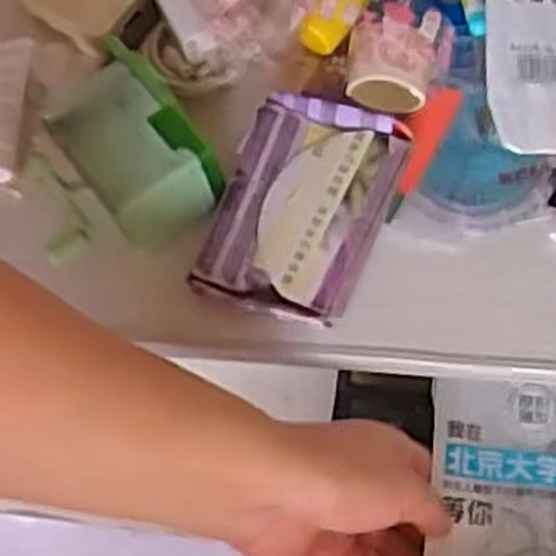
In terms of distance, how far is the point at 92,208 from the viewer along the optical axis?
465mm

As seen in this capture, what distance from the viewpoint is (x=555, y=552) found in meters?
0.465

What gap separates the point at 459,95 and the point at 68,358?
22.8 centimetres

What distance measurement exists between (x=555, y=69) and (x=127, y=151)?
19.9cm

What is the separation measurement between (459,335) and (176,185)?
141mm

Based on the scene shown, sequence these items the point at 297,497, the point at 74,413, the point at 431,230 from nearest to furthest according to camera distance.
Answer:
the point at 74,413
the point at 297,497
the point at 431,230

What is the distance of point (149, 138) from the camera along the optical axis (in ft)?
1.418

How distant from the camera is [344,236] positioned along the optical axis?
1.425 feet

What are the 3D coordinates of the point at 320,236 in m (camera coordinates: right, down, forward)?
(0.019, -0.018, 0.436)

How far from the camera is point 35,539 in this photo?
55.1cm

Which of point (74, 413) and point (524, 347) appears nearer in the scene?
point (74, 413)

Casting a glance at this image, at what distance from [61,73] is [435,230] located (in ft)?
0.678

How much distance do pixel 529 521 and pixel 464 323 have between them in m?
0.118

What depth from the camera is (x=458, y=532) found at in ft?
1.550

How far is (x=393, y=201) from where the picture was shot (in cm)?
44.3

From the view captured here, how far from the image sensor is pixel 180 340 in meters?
0.442

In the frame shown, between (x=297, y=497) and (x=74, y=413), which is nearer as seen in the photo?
(x=74, y=413)

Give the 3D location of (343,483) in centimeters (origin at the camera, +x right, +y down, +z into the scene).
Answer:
(2.8, 8.6, 40.3)

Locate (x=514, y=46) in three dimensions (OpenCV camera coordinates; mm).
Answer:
(111, -108, 449)

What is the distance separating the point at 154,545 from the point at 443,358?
0.219 meters

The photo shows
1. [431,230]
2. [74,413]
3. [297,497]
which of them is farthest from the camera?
[431,230]

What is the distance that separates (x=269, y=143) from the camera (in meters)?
0.453

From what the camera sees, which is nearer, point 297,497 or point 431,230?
point 297,497
